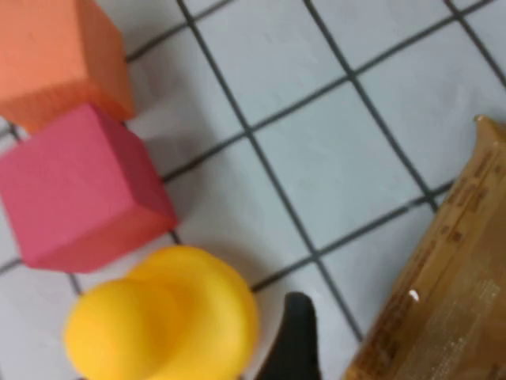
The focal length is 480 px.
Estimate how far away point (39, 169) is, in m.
0.14
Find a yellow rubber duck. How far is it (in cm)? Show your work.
Location: (178, 320)
Opposite edges: (71, 313), (257, 313)
Size in the image = 257 - 71 = 186 px
True size: about 5.3 cm
Distance from the camera = focal length * true size / size in the image = 480 * 5.3 / 186 = 13.7 cm
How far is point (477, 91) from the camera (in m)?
0.16
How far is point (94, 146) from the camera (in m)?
0.14
